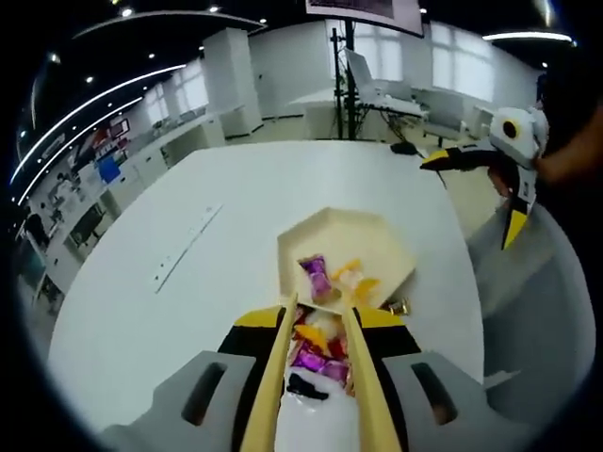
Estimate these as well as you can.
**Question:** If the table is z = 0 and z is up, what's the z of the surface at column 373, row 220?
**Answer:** Approximately 0.9 inches

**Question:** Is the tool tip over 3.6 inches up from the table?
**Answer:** Yes

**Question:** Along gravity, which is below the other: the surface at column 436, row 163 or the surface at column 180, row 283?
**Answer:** The surface at column 180, row 283

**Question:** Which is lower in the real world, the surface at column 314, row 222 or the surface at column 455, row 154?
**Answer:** The surface at column 314, row 222

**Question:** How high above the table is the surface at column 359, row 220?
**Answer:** Approximately 0.8 inches

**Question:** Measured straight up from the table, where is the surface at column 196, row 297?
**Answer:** Approximately 0.0 inches

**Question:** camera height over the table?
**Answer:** Approximately 10.5 inches

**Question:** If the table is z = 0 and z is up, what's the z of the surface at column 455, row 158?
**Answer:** Approximately 6.6 inches

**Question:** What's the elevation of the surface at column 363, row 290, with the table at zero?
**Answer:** Approximately 1.1 inches

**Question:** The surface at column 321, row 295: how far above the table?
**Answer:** Approximately 0.9 inches

